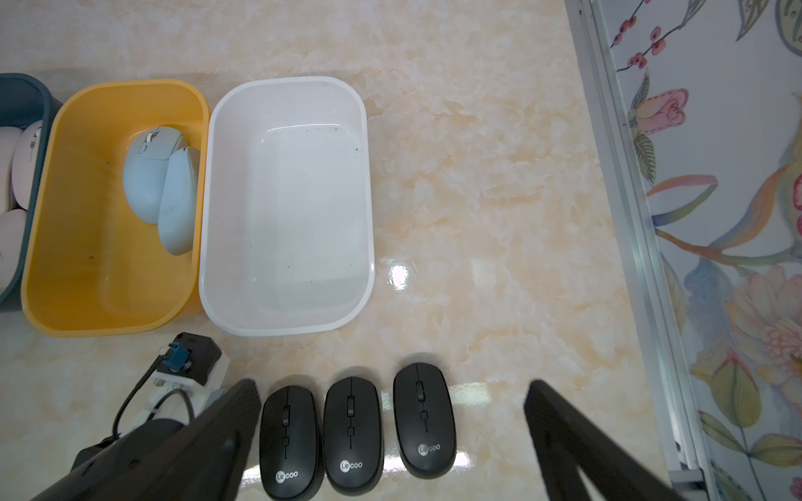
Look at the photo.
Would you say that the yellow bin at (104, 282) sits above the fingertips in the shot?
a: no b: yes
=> b
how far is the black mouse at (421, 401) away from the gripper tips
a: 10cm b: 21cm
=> b
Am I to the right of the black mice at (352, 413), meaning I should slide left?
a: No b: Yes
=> b
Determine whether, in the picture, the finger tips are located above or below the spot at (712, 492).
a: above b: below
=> a
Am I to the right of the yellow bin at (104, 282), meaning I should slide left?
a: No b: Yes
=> b
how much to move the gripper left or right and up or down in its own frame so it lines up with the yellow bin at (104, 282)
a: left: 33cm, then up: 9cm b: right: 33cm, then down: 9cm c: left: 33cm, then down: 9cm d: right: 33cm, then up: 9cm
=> c
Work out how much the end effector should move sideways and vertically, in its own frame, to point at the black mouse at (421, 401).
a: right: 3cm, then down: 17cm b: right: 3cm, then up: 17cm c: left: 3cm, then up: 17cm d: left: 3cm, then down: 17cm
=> a
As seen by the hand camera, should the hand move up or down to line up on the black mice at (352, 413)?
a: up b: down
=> b
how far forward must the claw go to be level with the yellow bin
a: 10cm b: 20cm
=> b
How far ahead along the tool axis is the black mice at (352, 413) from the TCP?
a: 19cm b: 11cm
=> b
